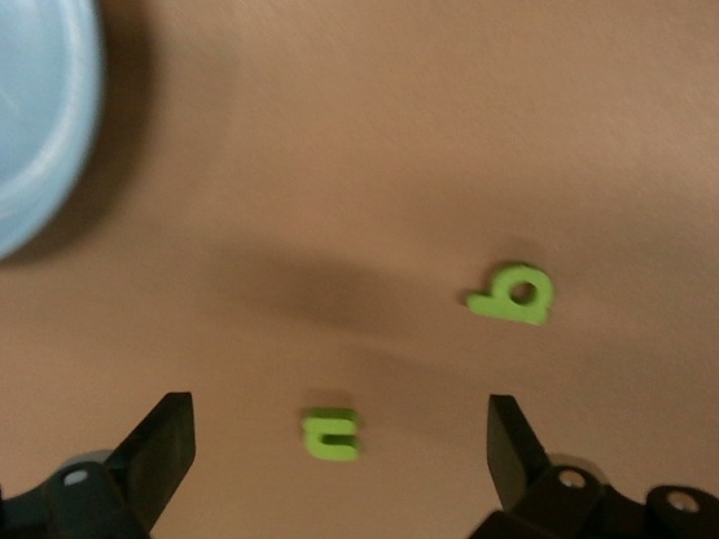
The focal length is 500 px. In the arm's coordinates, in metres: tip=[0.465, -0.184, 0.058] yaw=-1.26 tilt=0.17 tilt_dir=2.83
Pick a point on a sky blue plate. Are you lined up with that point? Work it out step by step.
Sky blue plate: pixel (26, 27)
Where the gripper would land: (363, 338)
Error right in the image ≈ -0.133 m
Error up in the image ≈ 0.136 m
Image right, in the arm's axes = (cos(yaw), sin(yaw)) = (cos(-1.26), sin(-1.26)) = (0.306, -0.952)
Image up, in the arm's axes = (-sin(yaw), cos(yaw)) = (0.952, 0.306)
Move = error right * image right + error up * image up = -0.133 * (0.306, -0.952) + 0.136 * (0.952, 0.306) = (0.089, 0.168) m
New position = tip + move = (0.465, -0.184) + (0.089, 0.168) = (0.554, -0.016) m
Distance to move = sqrt(0.089^2 + 0.168^2) = 0.190 m
Lined up (within 0.02 m)? 0.190 >= 0.02, so no
